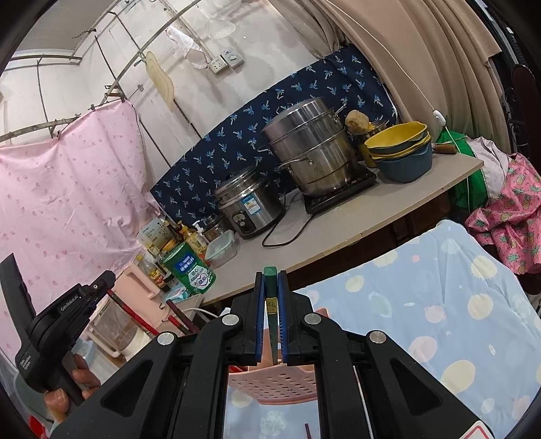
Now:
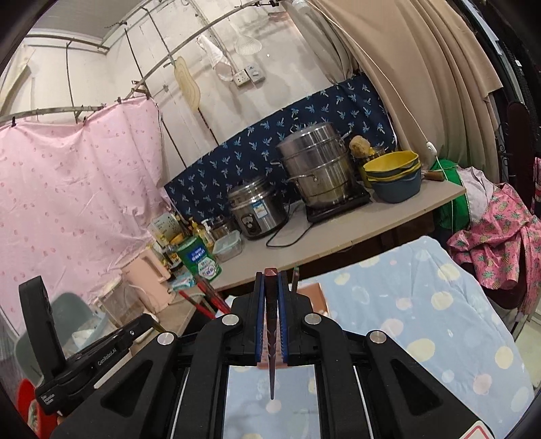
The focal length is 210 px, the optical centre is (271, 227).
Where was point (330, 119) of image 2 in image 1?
[320, 95]
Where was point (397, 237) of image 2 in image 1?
[411, 223]
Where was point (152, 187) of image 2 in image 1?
[136, 193]
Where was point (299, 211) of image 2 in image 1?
[296, 202]
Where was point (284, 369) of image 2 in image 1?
[290, 406]
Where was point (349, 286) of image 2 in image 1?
[364, 294]
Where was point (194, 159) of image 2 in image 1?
[178, 157]
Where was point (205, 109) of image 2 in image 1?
[184, 103]
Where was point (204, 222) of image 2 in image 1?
[195, 224]
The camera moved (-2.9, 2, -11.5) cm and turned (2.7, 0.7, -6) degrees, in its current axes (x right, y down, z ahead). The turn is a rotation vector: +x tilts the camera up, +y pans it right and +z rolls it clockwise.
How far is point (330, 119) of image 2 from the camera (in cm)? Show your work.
In image 1: (320, 95)
Lens distortion: too large to triangulate
Estimated depth ≈ 100.1 cm
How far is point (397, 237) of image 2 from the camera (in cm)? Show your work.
In image 1: (411, 223)
Lens distortion: too large to triangulate
Estimated depth ≈ 72.6 cm
